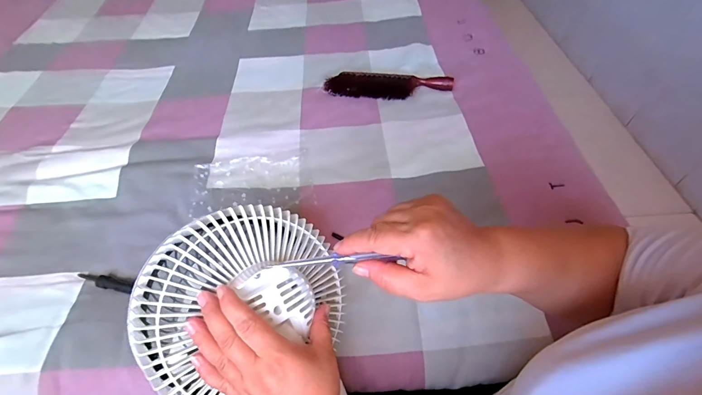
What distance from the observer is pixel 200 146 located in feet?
2.27

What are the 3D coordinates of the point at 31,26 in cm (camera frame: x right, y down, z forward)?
(-95.6, -50.9, 104.4)

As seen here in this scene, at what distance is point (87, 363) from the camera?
0.45 m

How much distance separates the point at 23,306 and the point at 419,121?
28.40 inches

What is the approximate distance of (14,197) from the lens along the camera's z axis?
2.072 feet

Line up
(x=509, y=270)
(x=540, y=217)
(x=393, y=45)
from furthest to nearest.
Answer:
(x=393, y=45) → (x=540, y=217) → (x=509, y=270)

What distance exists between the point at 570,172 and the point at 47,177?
37.41 inches

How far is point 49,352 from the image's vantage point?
0.46 meters

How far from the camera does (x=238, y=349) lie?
0.29 metres

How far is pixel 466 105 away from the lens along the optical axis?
740 mm

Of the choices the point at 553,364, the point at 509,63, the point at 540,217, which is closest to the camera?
the point at 553,364

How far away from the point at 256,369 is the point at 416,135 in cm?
51.9

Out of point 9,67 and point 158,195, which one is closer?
point 158,195

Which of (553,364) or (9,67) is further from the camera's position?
(9,67)

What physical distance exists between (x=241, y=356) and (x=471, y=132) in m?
0.57

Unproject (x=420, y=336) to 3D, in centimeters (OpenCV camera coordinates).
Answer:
(9.0, 17.9, 45.0)

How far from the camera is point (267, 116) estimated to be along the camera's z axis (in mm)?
739

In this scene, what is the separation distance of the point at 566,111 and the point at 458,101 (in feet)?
3.79

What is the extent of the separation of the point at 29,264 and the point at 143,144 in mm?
274

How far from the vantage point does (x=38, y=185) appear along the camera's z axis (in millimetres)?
643

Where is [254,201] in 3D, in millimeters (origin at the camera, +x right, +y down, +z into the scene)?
(-166, 7, 599)

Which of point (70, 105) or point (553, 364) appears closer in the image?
point (553, 364)

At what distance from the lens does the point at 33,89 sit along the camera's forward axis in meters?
0.83
